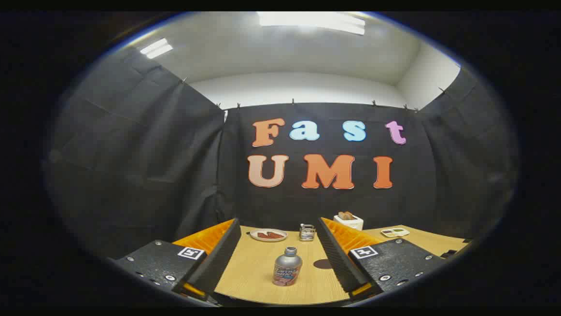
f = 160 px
estimated 3D distance, the pale wooden table located at [252, 275] to the spot at pixel [296, 162]:
81.8 cm
estimated 3D distance, the dark round coaster located at [323, 264] to the spot at pixel [378, 179]:
73.2 cm
estimated 3D distance, the spot at pixel [350, 163] to the spot at pixel [287, 200]:
50.8 cm
estimated 3D distance, the spot at pixel [316, 210] to the spot at pixel [247, 160]:
62.9 cm
depth at the dark round coaster located at [323, 264]:
48.7 cm
the spot at pixel [257, 164] range from camera:
111.2 cm
the pale wooden table located at [252, 275] camera depth:
39.6 cm
depth at the spot at pixel [316, 210]:
95.8 cm
